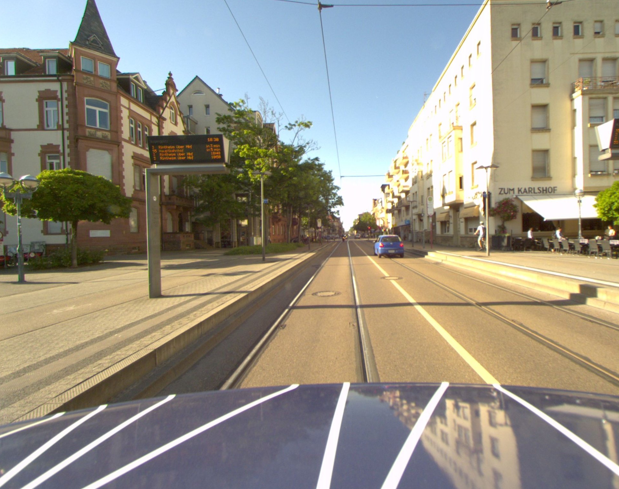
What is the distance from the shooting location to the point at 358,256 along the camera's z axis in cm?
2099

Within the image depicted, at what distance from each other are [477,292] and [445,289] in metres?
0.91

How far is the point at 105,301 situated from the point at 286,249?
20731mm

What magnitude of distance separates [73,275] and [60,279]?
1.17 meters

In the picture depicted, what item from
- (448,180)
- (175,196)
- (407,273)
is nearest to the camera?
(407,273)

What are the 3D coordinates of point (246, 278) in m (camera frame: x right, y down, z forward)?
(-1.98, 1.12, 9.94)

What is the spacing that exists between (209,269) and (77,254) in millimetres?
9309

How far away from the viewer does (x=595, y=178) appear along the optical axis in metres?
17.6

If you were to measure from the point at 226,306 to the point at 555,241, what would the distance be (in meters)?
18.8

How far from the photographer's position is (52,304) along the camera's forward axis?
8.23 metres

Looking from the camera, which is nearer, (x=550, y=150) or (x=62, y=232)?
(x=550, y=150)

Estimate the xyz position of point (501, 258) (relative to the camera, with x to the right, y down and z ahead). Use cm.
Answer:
(939, 72, 1310)

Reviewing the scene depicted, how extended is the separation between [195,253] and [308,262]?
15.5 m

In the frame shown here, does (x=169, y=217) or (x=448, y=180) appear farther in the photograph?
(x=169, y=217)

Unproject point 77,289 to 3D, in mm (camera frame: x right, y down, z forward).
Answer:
(-7574, 1472, 10863)

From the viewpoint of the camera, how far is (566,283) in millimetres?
6489

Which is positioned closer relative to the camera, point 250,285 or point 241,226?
point 250,285

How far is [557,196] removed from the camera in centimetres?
1854

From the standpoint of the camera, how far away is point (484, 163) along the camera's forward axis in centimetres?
2095

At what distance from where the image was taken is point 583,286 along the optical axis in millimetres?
5997

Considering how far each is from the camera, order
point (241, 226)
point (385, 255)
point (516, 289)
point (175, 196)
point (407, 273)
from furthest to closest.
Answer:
point (241, 226) > point (175, 196) > point (385, 255) > point (407, 273) > point (516, 289)

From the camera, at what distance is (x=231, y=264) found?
15764 mm

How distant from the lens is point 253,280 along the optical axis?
9326 millimetres
